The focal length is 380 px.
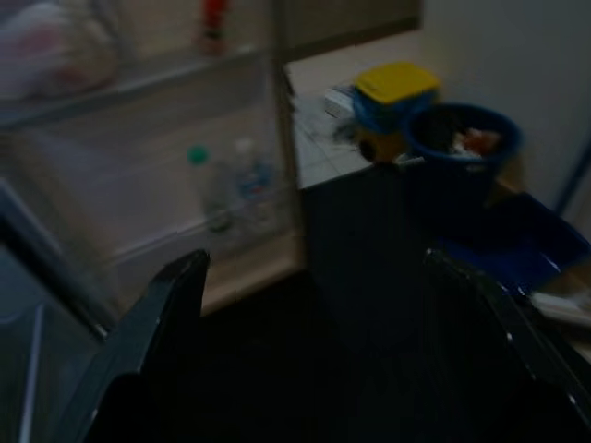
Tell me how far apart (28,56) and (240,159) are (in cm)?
28.8

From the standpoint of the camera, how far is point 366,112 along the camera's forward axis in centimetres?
118.3

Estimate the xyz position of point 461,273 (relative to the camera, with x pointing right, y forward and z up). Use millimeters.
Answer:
(40, 91, -13)

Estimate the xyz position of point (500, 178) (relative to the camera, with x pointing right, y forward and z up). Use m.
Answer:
(0.559, 1.026, 0.115)

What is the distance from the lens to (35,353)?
633 mm

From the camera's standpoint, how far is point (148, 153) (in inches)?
22.36

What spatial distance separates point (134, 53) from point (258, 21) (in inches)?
6.46

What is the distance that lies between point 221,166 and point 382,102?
0.67 metres

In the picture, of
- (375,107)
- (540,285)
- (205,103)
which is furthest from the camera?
(375,107)

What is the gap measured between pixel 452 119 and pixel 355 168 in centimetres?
36.2

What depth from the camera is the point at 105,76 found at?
43.1 cm

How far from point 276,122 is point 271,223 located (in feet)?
0.62

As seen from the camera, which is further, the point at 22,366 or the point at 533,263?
the point at 533,263

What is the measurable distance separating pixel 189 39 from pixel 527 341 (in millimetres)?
528

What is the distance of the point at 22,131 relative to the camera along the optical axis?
1.570 feet

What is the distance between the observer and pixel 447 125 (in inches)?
39.81

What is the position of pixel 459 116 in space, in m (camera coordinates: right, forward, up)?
(0.437, 1.009, 0.280)

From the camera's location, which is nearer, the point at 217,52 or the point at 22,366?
the point at 217,52

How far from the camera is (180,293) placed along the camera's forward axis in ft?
0.28

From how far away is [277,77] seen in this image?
576 mm

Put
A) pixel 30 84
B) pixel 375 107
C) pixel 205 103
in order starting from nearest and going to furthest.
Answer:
pixel 30 84
pixel 205 103
pixel 375 107

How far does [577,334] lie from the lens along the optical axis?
805 mm
